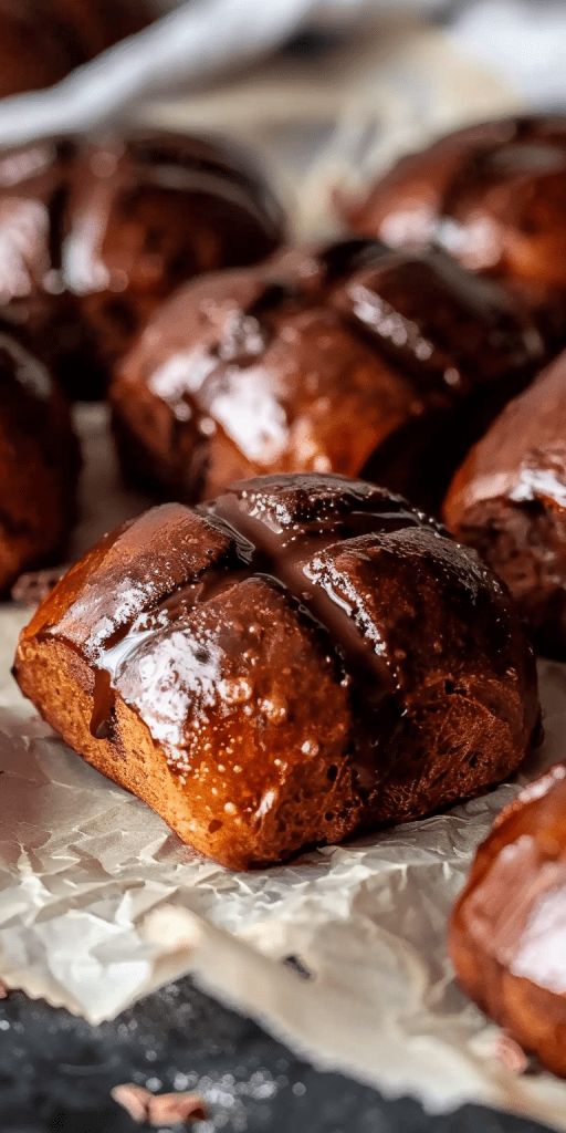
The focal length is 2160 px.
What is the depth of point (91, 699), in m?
0.377
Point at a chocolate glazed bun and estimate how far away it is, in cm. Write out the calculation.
Position in the image: (286, 666)
Opposite edges: (19, 653), (535, 679)
Apparent size = sqrt((535 - 19)**2 + (679 - 653)**2) = 517 px
Physical size ~ 8.8 cm
Distance = focal length * physical size / apparent size = 2160 * 8.8 / 517 = 36.8 cm
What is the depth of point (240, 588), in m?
0.368
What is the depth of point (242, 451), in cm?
45.1
